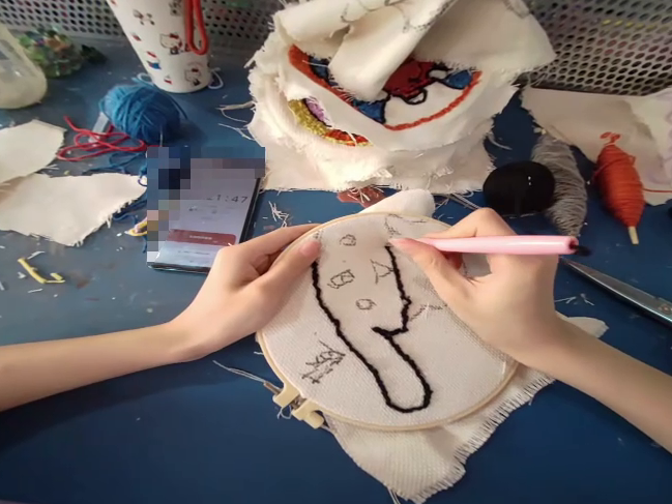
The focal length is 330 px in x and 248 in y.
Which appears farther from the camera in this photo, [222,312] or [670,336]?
[670,336]

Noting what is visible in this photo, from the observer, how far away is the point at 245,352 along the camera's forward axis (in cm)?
23.2

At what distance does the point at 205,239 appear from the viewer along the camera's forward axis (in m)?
0.275

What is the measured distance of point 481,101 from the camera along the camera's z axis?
1.031 feet

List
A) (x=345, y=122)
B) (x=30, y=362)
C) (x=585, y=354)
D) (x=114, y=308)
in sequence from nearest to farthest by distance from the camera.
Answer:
(x=30, y=362) → (x=585, y=354) → (x=114, y=308) → (x=345, y=122)

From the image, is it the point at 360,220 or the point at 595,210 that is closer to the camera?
the point at 360,220

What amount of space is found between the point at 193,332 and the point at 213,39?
0.479m

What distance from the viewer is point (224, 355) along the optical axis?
22.9 cm

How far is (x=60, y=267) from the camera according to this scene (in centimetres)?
25.6

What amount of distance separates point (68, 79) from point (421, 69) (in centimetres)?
40.6

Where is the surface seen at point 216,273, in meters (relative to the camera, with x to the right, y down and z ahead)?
(-0.077, 0.018, 0.203)

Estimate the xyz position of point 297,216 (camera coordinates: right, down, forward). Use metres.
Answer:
(-0.038, -0.043, 0.307)

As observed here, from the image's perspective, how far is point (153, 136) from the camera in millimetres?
312

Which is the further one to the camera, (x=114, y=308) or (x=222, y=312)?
(x=114, y=308)

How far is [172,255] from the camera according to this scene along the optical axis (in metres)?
0.266

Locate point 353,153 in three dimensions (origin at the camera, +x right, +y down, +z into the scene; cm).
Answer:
(1.3, -11.0, 29.3)

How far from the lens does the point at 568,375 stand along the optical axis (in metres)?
0.215

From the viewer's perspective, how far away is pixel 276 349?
0.675 ft

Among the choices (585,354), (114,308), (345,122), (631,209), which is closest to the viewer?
(585,354)

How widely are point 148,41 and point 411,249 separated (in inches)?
14.54

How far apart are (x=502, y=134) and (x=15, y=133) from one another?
1.743 ft

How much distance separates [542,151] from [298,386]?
1.211 ft

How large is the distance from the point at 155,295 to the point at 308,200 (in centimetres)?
17.7
